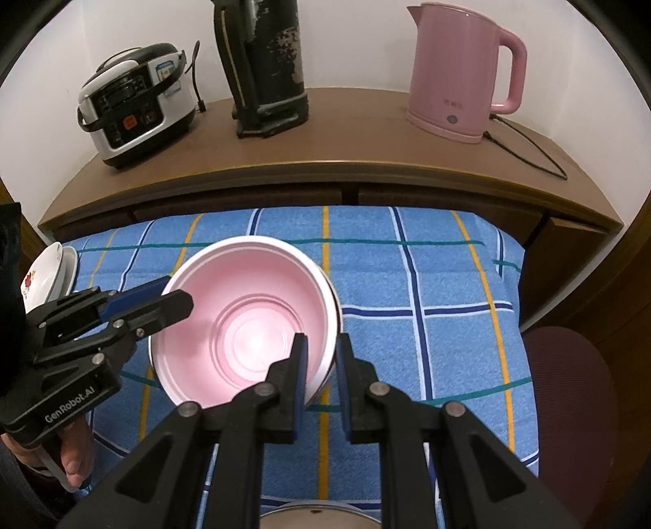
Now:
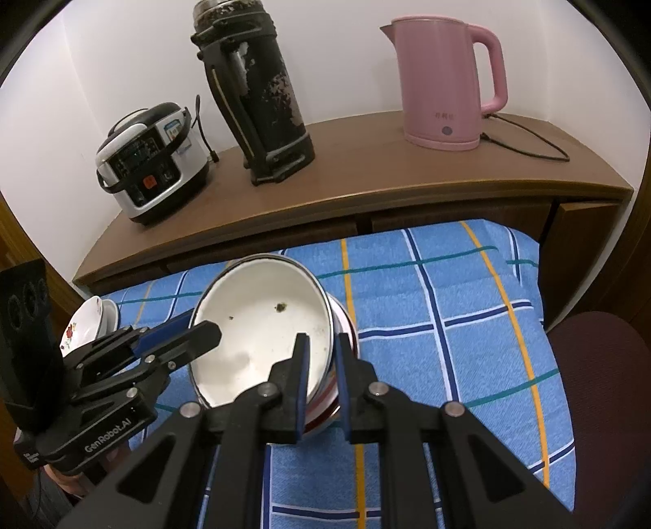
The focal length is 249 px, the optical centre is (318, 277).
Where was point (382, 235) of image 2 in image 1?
[369, 208]
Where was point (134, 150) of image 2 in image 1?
[120, 86]
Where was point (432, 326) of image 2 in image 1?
[411, 313]
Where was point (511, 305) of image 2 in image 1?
[493, 305]
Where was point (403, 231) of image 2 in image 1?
[390, 208]
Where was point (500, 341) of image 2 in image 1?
[479, 339]
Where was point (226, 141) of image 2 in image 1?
[217, 92]
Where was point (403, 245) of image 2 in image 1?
[390, 223]
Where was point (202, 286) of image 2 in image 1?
[167, 237]
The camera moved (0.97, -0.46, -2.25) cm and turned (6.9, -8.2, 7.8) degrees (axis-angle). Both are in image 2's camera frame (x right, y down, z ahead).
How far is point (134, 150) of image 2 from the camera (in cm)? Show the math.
Same point in image 1: (120, 86)
Lens distortion: too large to triangulate
Depth: about 29.0 cm
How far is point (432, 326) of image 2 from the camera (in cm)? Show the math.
Same point in image 1: (411, 313)
Lens distortion: too large to triangulate
Depth: about 20.7 cm
